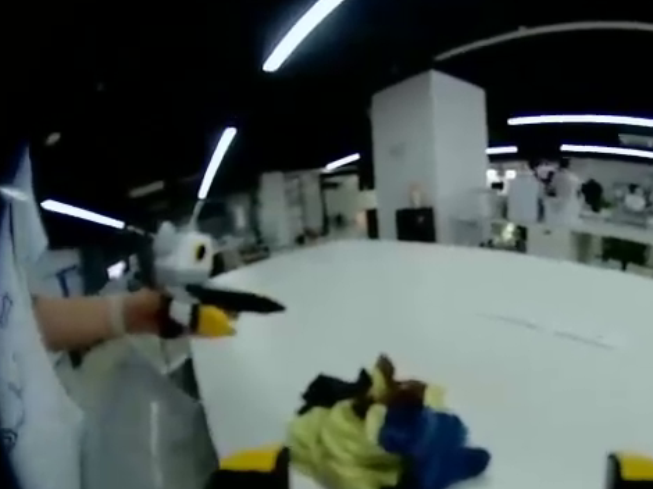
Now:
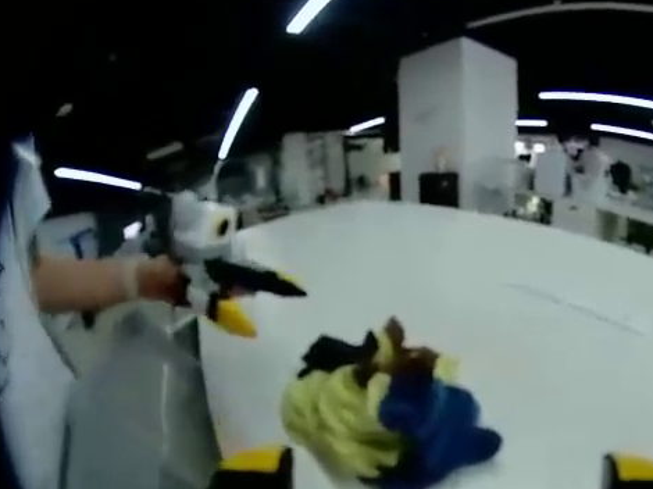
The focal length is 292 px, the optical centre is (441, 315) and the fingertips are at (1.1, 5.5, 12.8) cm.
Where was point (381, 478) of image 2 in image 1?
out of view
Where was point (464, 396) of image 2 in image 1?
[453, 420]
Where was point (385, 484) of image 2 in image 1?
out of view
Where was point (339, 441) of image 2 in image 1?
[344, 467]
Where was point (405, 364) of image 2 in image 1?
[397, 395]
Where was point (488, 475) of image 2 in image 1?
out of view
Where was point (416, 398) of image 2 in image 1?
[408, 425]
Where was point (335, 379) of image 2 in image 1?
[335, 413]
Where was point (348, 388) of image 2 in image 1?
[347, 420]
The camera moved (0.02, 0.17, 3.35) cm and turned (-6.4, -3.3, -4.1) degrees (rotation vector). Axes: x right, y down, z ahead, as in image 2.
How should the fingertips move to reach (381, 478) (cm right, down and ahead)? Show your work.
Same point in image 1: out of view, so can't triangulate
Depth by eye ≈ 21.3 cm
Right of the camera ≈ -5.0 cm
Down from the camera ≈ 13.6 cm
Offset = (right, down, depth) − fingertips = (-5.0, 13.6, 21.3) − (1.1, 5.5, 12.8) = (-6.1, 8.1, 8.5) cm
Is that point where the fingertips would close? no
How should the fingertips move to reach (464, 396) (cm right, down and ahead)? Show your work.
Same point in image 1: (453, 420)
Lens distortion: too large to triangulate
Depth by eye ≈ 26.6 cm
Right of the camera ≈ 2.1 cm
Down from the camera ≈ 7.6 cm
Offset = (right, down, depth) − fingertips = (2.1, 7.6, 26.6) − (1.1, 5.5, 12.8) = (1.0, 2.1, 13.8) cm
Is that point where the fingertips would close? no
